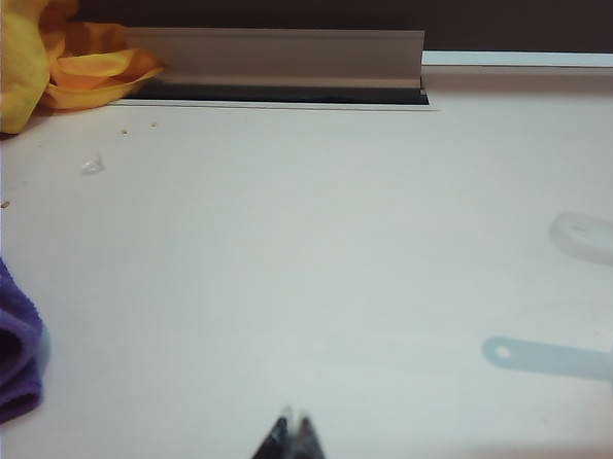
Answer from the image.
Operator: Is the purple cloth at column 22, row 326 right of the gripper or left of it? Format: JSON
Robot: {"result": "left"}
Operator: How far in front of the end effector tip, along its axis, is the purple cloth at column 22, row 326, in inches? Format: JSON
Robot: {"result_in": 5}
